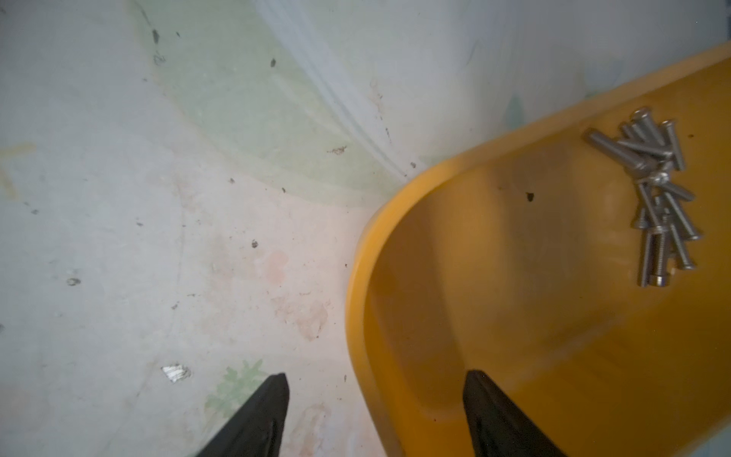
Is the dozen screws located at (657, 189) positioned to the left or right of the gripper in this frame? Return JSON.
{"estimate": "right"}
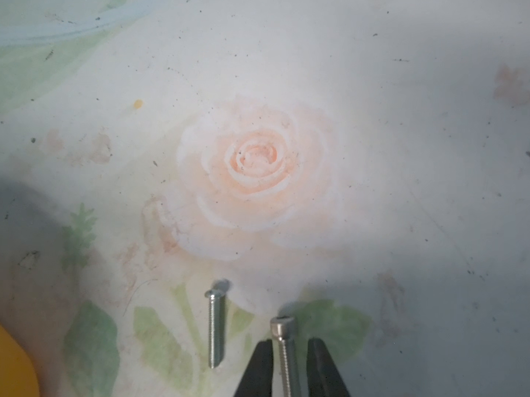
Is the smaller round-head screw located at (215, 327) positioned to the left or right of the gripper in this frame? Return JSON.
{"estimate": "left"}
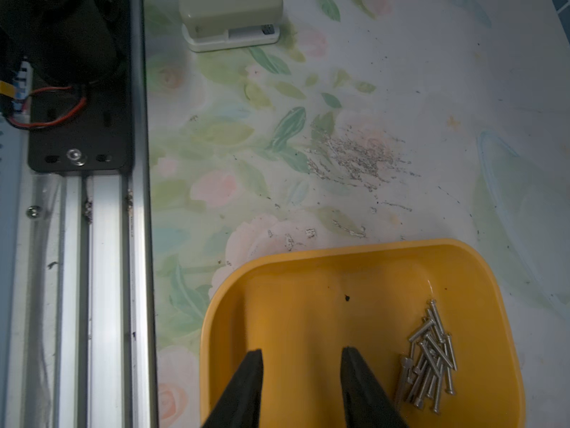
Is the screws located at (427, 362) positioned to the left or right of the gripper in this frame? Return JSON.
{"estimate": "right"}
